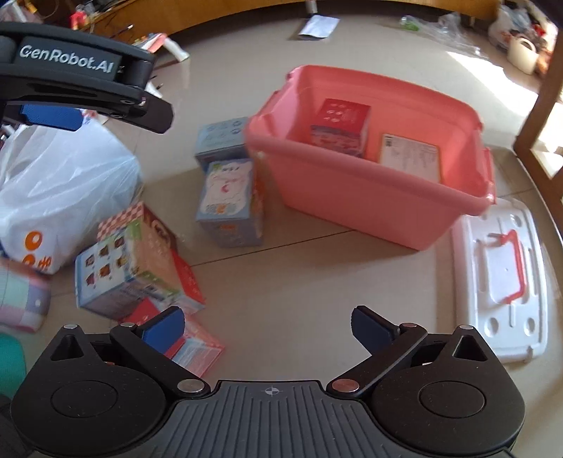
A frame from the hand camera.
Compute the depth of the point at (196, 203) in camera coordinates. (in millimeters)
449mm

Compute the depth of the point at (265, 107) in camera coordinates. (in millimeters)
303mm

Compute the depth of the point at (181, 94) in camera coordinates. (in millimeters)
645mm

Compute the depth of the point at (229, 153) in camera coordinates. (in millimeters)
369mm

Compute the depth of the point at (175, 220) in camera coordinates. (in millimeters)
441mm

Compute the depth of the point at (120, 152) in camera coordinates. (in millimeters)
455mm

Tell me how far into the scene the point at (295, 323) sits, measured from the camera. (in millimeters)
333mm

